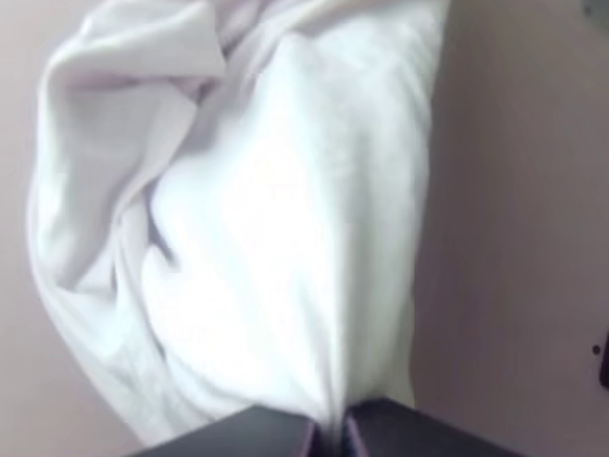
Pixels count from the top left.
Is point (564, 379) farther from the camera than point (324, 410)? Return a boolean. true
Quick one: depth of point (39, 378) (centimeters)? 29.7 cm
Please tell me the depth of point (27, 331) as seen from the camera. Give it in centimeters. 30.4 cm
